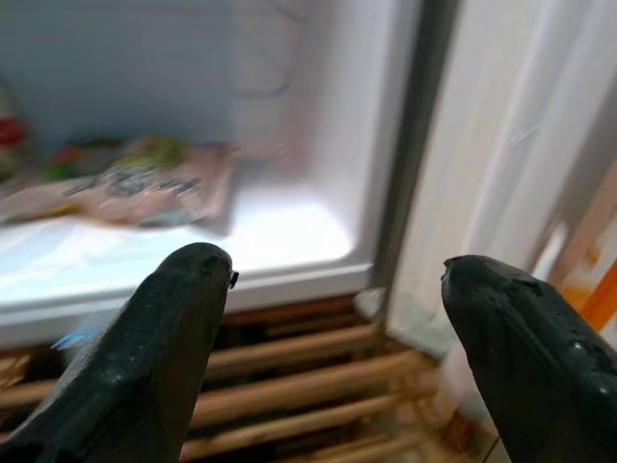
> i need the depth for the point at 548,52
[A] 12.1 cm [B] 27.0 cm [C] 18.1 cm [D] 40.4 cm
A
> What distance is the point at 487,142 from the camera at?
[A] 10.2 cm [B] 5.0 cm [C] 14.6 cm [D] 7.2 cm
C
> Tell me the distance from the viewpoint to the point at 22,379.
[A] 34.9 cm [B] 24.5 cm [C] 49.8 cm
B
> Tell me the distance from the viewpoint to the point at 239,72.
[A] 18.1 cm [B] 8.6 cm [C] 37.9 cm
C
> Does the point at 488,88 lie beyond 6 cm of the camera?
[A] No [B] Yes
B
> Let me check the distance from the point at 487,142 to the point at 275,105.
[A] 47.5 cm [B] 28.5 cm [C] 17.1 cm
B
